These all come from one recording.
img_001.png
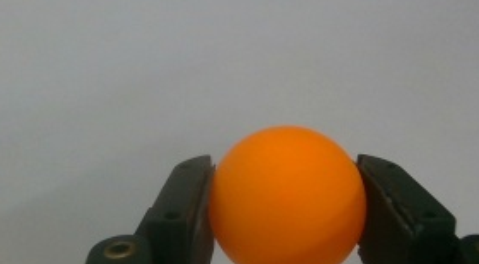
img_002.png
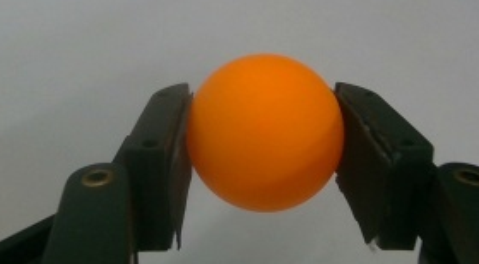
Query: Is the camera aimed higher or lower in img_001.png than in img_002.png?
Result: higher
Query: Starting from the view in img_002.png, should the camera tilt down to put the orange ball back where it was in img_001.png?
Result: no
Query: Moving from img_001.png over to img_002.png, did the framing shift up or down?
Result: down
